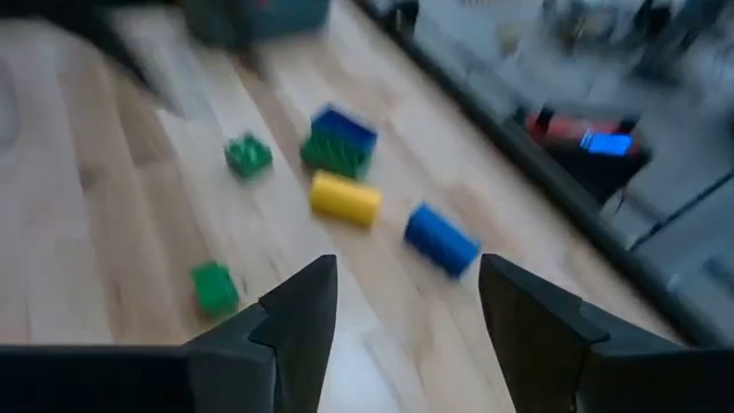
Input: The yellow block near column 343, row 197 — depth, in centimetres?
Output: About 32.9 cm from the camera.
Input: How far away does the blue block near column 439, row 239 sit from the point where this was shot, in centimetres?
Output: Approximately 31.1 cm.
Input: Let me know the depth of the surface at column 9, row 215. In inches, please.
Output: Around 11.7 in.
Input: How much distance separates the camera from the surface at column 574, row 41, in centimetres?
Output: Roughly 267.2 cm.
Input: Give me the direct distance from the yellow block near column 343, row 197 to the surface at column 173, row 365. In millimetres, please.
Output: I'd say 295 mm.
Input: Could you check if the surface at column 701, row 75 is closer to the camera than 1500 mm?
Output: No
